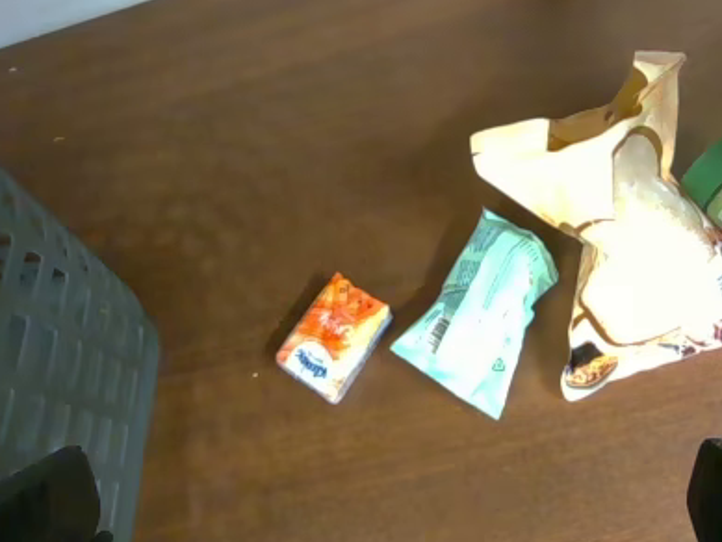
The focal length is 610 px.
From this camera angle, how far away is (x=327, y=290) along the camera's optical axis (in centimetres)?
43.1

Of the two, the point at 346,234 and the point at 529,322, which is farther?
the point at 346,234

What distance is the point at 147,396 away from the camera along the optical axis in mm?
448

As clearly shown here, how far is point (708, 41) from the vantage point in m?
0.466

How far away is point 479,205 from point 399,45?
0.182 meters

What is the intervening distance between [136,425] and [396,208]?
24.6 centimetres

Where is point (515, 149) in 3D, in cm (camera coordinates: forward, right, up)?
(34.7, 9.0, 7.1)

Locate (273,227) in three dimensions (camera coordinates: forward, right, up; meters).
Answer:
(0.493, -0.070, 0.035)

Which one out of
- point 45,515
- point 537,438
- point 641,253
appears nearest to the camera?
point 45,515

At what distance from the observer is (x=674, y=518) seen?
34.6cm

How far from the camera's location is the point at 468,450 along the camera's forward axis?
39.0 centimetres

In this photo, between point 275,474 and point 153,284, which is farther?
point 153,284

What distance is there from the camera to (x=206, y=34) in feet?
1.970

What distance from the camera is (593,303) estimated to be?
0.364m

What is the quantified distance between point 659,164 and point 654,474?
196 millimetres

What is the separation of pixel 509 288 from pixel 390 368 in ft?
0.334

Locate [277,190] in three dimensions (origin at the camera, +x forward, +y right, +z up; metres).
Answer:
(0.507, -0.069, 0.067)

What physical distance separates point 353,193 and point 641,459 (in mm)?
282

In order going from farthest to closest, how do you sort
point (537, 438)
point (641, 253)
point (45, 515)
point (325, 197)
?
point (325, 197) → point (537, 438) → point (641, 253) → point (45, 515)

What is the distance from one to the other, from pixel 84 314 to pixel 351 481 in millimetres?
197

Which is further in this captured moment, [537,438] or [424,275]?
[424,275]

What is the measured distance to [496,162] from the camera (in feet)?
1.164

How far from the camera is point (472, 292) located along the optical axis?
390mm
